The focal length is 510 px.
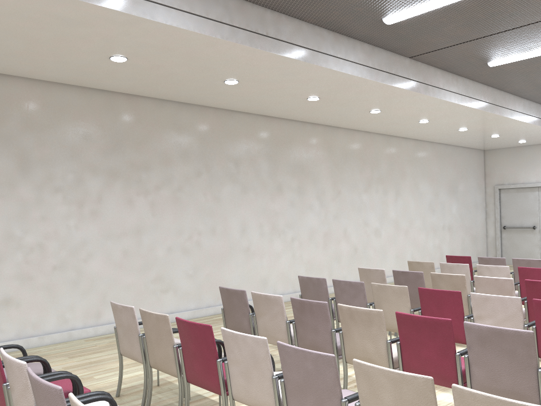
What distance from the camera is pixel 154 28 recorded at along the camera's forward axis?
5.01 m

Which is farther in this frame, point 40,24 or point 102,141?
point 102,141

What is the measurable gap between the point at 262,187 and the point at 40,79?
4180 millimetres

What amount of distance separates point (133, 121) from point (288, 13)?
2.99m

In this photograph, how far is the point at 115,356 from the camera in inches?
236

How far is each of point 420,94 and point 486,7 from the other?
219 cm

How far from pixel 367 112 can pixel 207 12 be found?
4811 millimetres

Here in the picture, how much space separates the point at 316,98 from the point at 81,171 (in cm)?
373

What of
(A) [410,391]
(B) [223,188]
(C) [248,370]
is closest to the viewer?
(A) [410,391]

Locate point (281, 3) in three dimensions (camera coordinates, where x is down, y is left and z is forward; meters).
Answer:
(-2.23, -0.12, 5.71)

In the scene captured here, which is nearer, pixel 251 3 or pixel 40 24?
pixel 40 24

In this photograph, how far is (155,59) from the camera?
5966 mm

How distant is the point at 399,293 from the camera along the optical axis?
17.2 ft

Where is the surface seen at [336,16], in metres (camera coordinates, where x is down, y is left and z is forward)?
(-2.23, -0.79, 6.12)

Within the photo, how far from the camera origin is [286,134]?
389 inches

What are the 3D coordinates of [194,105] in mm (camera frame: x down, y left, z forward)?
(-1621, 1260, 8434)

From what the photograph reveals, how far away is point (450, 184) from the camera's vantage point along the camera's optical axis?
14217 millimetres

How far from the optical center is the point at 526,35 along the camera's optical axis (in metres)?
6.96

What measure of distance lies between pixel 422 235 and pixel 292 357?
1090 centimetres

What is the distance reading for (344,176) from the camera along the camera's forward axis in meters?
11.0

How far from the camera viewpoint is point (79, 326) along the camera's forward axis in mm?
6984

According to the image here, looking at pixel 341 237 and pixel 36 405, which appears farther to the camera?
pixel 341 237

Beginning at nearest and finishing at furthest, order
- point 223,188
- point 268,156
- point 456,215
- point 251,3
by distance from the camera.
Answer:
point 251,3 < point 223,188 < point 268,156 < point 456,215
